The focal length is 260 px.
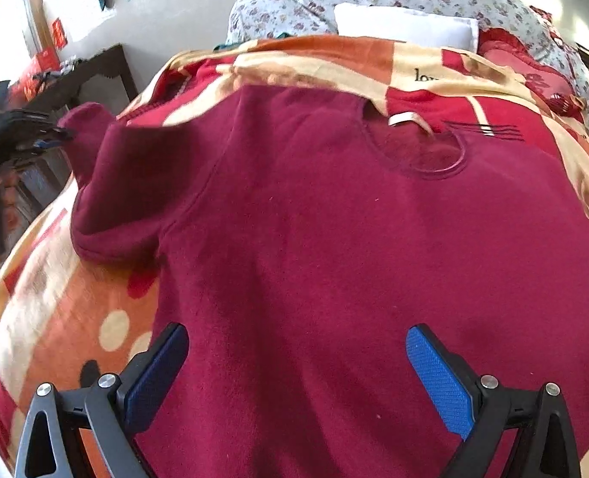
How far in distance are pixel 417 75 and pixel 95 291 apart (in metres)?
0.503

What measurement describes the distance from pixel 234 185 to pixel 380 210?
0.107 meters

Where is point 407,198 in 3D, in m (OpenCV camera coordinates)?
(0.076, -0.028, 0.164)

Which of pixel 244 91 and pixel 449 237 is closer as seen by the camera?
pixel 449 237

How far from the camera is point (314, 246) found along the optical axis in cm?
16.5

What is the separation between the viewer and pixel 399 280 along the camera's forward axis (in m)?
0.143

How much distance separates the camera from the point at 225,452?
0.101 meters

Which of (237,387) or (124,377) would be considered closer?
(124,377)

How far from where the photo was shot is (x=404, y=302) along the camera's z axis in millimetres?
137

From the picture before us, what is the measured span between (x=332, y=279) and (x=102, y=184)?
0.624 ft

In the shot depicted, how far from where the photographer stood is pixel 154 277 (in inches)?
7.52

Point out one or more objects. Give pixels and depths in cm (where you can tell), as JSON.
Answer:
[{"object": "sweater", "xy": [324, 231], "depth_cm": 16.9}, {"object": "blanket", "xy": [67, 296]}]

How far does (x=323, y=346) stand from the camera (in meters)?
0.135

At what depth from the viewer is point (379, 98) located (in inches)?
11.47

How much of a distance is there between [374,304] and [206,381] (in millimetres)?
105

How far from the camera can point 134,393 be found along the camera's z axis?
5.9cm

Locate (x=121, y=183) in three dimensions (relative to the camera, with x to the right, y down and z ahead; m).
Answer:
(-0.138, -0.045, 0.175)
